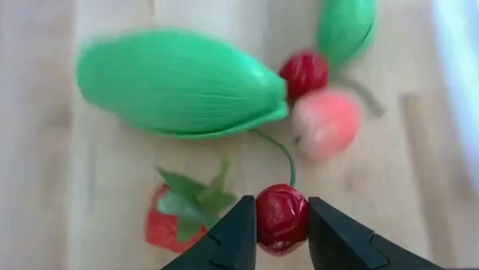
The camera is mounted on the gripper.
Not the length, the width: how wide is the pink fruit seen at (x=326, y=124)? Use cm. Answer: 3.1 centimetres or so.
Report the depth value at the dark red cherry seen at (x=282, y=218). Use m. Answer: 0.094 metres from the camera.
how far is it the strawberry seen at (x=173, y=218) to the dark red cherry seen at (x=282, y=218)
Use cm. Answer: Around 5.2 centimetres.
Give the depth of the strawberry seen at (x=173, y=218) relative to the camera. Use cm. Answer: Estimated at 12.1 centimetres.
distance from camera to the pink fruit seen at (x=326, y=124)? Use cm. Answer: Looks like 12.6 centimetres.
